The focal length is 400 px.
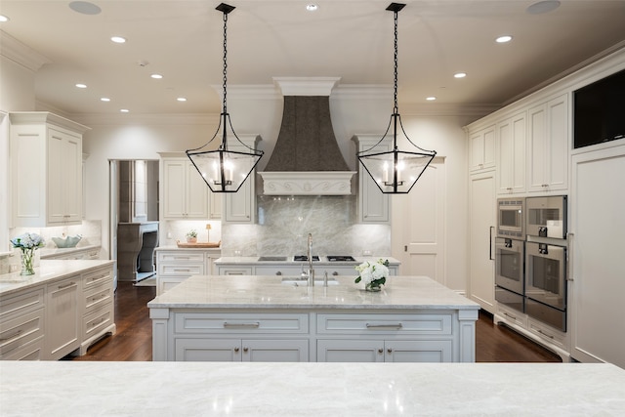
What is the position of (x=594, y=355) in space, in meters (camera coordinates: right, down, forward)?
(2.38, 1.24, 3.38)

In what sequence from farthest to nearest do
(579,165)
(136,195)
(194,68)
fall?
(136,195), (194,68), (579,165)

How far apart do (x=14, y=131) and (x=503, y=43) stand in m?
4.76

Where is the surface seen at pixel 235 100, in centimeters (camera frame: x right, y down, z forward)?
(-98, -138, 512)

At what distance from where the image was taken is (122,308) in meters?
5.96

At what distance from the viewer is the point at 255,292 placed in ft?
9.28

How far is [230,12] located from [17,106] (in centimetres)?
248

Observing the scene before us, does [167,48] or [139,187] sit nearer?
[167,48]

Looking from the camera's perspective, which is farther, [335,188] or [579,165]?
[335,188]

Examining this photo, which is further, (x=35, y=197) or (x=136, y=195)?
(x=136, y=195)

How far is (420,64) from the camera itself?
4.32 m

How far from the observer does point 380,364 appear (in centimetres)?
141

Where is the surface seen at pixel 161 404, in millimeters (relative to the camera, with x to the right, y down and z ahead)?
(-414, 538, 1101)

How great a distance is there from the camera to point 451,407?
109cm

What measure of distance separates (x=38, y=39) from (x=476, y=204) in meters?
5.43

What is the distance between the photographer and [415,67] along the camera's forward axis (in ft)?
14.5

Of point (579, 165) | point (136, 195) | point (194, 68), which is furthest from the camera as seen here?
point (136, 195)

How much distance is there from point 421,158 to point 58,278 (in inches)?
126

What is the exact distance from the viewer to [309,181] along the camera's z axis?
4.70m

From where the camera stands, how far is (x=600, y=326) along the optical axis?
11.0 feet

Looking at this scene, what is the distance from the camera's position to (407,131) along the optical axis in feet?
19.7

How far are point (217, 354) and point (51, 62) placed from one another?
3696 millimetres

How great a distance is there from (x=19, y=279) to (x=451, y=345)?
3.41 m
